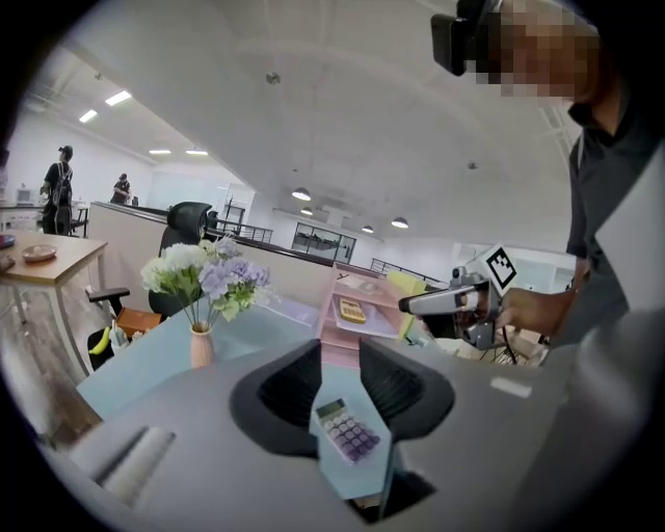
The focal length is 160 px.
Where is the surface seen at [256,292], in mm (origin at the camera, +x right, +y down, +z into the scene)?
(-128, 48, 237)

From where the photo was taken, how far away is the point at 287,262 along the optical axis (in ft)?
2.756

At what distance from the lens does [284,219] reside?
7345mm

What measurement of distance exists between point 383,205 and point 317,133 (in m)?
3.621

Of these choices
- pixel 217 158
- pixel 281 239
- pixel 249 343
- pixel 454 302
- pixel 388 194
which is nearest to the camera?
pixel 454 302

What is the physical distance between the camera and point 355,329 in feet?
1.312

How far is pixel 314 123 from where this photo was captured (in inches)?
104.66

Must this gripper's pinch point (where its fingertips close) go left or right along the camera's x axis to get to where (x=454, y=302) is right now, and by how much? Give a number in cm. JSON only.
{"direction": "right", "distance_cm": 16.1}

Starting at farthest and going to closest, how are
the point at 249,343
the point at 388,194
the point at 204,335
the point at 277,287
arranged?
the point at 388,194 > the point at 277,287 > the point at 249,343 > the point at 204,335

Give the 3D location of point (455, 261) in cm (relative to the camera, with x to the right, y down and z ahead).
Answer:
(363.4, -5.7, 404.1)

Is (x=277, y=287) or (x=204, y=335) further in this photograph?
(x=277, y=287)

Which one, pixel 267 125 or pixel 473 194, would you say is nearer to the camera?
pixel 267 125

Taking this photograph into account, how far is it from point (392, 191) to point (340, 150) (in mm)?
2151

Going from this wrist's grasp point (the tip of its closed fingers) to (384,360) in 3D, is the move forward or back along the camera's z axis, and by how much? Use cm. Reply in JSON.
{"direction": "back", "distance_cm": 4.1}

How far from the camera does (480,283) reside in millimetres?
186

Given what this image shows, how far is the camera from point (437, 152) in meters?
2.510

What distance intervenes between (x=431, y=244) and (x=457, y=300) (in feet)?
19.551

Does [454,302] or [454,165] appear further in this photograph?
[454,165]

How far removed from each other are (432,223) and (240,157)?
608.4 cm

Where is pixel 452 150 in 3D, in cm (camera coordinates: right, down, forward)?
(235.8, -227.4, 228.8)

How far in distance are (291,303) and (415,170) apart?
13.924 feet

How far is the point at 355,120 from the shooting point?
7.867ft

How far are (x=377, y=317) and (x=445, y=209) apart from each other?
5309 mm

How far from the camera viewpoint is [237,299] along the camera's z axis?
0.750 ft

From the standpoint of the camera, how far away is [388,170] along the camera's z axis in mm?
3705

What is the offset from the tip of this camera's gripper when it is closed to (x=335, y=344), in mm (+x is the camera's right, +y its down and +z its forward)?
(-7, 193, 333)

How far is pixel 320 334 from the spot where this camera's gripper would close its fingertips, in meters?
0.391
